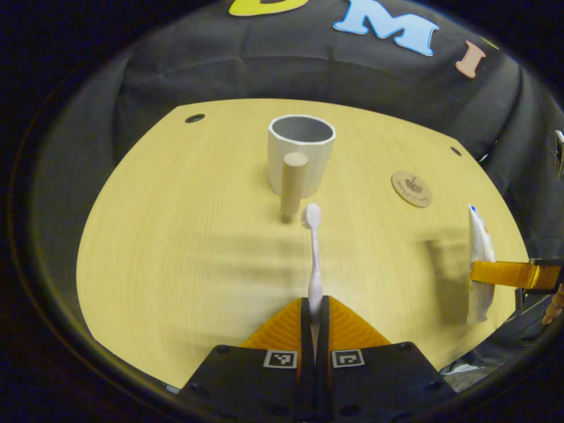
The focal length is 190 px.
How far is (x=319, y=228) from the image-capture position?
229 mm

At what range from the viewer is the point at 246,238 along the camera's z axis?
0.710 ft

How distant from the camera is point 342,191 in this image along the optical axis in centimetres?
26.9

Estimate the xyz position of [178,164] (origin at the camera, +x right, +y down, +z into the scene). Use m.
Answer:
(-0.190, -0.095, 0.295)

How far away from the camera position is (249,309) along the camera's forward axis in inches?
6.52

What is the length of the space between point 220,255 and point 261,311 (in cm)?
8.3

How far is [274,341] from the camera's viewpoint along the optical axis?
7.8 cm

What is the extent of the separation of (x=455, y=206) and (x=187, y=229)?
1.593 ft

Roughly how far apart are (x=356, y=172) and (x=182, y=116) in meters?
0.507

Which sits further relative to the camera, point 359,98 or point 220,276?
point 359,98

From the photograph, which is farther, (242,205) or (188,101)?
(188,101)

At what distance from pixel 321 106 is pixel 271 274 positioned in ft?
1.792

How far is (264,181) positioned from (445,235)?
314 millimetres

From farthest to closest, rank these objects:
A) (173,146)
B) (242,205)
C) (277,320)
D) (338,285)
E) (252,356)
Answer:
(173,146) → (242,205) → (338,285) → (277,320) → (252,356)

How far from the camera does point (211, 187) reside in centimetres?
26.3

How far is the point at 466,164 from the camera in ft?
1.331

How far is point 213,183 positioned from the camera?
0.268 m

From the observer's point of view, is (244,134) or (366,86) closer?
(244,134)

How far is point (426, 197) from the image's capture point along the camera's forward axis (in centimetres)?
27.3

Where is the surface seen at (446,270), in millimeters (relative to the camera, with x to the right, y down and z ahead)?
(243, 101, 188)

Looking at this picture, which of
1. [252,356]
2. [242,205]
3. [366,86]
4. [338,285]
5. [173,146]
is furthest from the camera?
[366,86]

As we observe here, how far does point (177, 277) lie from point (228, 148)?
25.5 centimetres

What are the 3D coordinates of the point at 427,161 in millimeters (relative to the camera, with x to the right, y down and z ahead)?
(365, -154, 359)
